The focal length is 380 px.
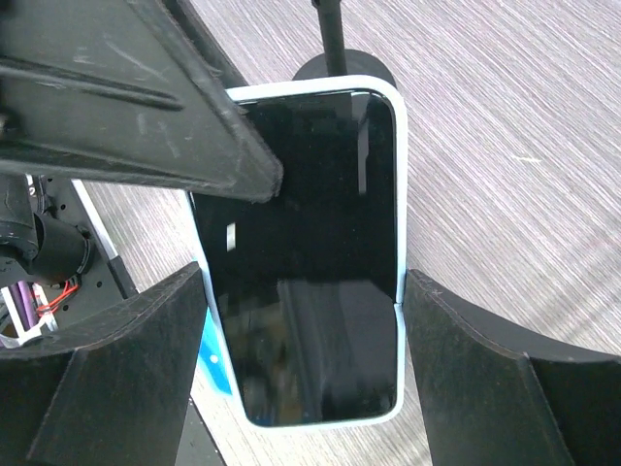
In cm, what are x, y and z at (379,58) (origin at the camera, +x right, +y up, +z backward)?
(7.1, 18.2, -39.7)

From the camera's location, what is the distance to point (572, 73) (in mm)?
359

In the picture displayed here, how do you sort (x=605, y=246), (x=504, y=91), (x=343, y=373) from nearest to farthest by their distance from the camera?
(x=343, y=373) → (x=605, y=246) → (x=504, y=91)

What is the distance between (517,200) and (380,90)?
0.905 ft

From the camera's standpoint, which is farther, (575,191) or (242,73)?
(242,73)

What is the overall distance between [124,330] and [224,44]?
42.7cm

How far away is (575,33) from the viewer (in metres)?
0.369

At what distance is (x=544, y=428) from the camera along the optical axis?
0.201 ft

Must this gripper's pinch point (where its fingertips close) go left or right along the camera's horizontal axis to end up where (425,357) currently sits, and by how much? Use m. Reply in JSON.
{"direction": "right", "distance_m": 0.038}

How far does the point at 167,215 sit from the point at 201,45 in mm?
273

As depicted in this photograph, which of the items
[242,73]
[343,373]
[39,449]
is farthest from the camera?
[242,73]

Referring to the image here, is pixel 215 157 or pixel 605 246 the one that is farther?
pixel 605 246

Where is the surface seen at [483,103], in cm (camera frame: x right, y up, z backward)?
(16.6, 12.5, -36.5)

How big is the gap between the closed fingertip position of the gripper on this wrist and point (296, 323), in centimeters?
1.8

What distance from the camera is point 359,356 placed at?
0.152 meters

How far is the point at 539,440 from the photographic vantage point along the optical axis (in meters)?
0.063

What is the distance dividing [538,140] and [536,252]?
0.351 ft

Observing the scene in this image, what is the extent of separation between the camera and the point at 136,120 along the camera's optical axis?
10.1 centimetres

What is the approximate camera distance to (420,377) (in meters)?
0.121

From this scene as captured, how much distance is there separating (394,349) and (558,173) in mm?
283

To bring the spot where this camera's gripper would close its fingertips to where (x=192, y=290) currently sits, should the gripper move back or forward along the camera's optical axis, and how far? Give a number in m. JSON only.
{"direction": "back", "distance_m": 0.025}

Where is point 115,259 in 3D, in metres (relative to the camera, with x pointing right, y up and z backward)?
(-0.198, -0.027, -0.381)

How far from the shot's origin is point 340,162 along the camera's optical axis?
0.398 ft

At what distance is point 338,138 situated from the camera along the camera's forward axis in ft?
0.389

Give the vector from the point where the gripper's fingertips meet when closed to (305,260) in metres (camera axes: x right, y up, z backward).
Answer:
(0.000, 0.008, 0.015)

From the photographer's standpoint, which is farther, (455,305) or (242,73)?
(242,73)

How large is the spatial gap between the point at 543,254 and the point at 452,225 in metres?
0.078
